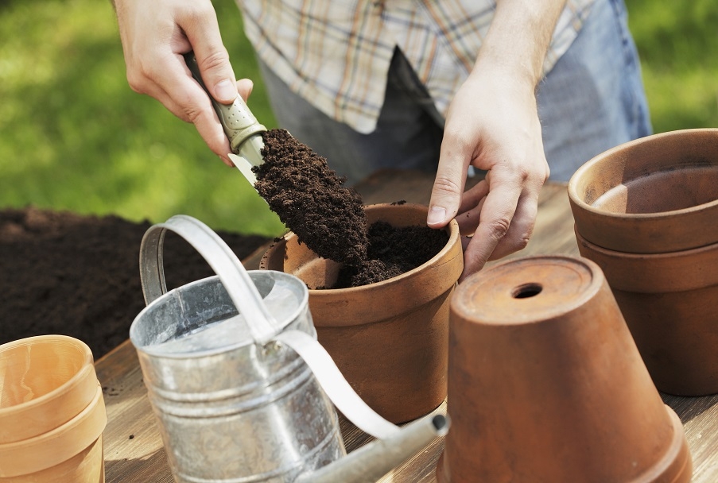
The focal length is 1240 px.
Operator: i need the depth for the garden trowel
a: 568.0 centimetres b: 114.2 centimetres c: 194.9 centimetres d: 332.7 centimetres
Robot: b
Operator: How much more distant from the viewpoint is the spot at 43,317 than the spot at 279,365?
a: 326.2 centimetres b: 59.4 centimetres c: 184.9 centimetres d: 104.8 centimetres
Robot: b
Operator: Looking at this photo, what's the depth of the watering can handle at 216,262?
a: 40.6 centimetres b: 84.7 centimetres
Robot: b
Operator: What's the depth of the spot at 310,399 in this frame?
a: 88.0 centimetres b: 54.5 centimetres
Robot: a
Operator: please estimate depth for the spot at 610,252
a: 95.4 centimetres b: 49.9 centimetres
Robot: a
